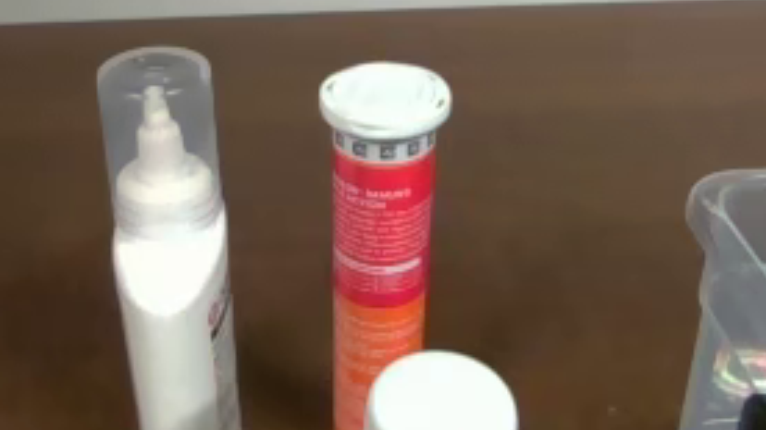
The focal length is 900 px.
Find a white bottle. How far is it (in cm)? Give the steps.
Pixel: (170, 239)
Endpoints: (119, 302), (227, 295)
Apparent span = sqrt((227 - 119)^2 + (302 - 295)^2) = 108 px
True span: about 2.9 cm
Distance from the camera = focal length * true span / apparent span = 900 * 2.9 / 108 = 24.2 cm
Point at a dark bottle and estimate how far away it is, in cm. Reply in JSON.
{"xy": [442, 417], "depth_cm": 17.5}
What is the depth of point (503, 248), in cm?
40.0
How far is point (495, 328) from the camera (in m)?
0.357
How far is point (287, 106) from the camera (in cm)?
51.8
